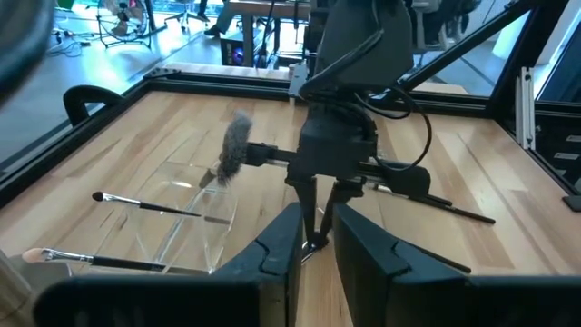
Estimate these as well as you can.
- Relative to the gripper's current aim, how far over and up or down is the makeup brush at (x=37, y=254)?
A: right 9.8 inches, then up 4.6 inches B: left 9.8 inches, then up 4.6 inches C: left 9.8 inches, then down 4.6 inches D: right 9.8 inches, then down 4.6 inches
- C
- Forward distance along the approach axis, fingertips to the makeup brush at (x=37, y=254)?
A: 5.1 inches B: 3.7 inches
- A
